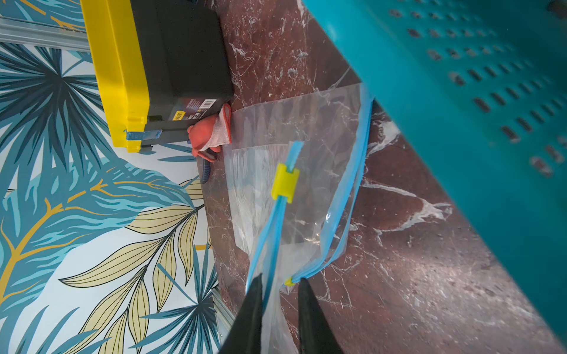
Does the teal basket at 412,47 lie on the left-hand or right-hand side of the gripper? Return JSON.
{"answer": "right"}
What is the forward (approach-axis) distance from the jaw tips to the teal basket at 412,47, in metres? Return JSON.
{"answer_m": 0.012}
